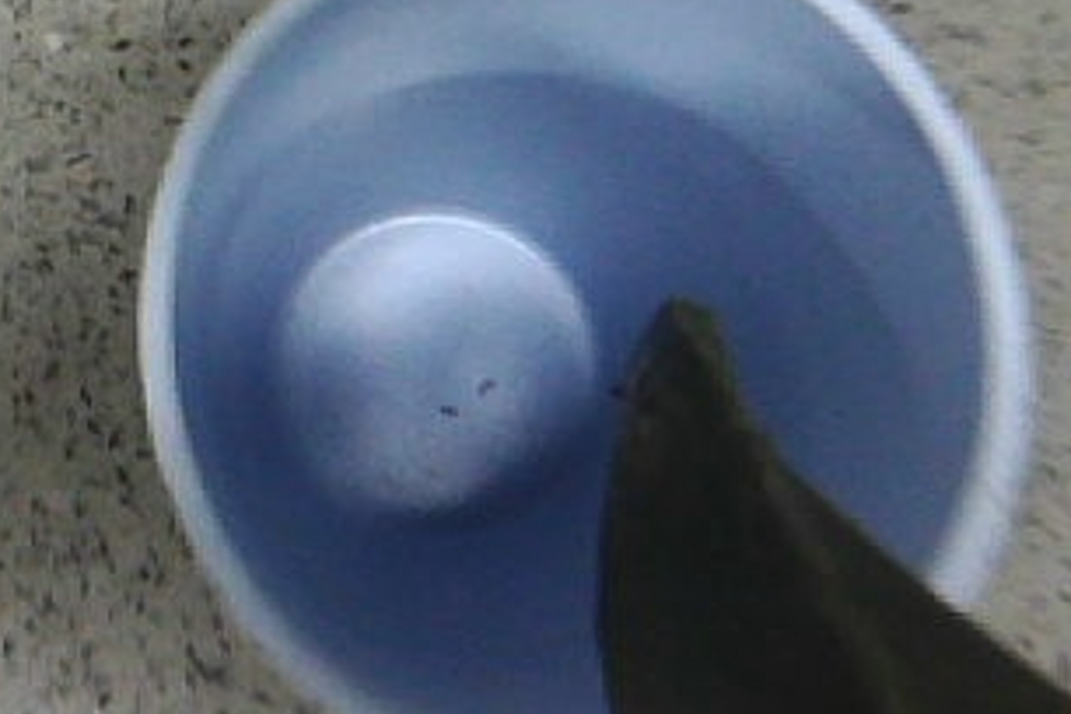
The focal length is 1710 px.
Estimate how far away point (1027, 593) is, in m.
0.251
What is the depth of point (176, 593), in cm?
24.6
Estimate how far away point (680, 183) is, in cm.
20.6
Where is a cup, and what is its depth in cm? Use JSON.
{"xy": [547, 113], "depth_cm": 21.3}
